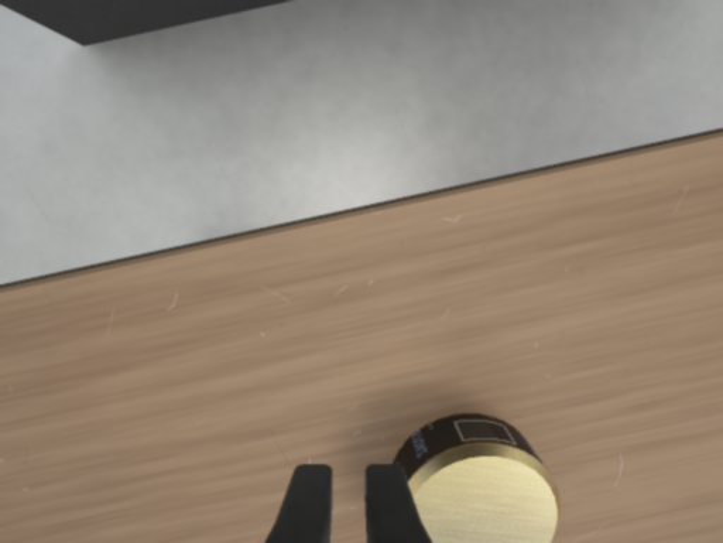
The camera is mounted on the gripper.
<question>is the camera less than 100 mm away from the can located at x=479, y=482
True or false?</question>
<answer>False</answer>
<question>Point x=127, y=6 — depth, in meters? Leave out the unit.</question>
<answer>0.669</answer>
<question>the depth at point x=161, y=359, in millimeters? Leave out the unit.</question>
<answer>215</answer>
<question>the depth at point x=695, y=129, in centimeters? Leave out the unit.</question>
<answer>86.7</answer>
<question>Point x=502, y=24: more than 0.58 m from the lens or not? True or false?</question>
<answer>True</answer>
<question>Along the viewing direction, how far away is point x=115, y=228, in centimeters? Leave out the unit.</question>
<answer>85.8</answer>
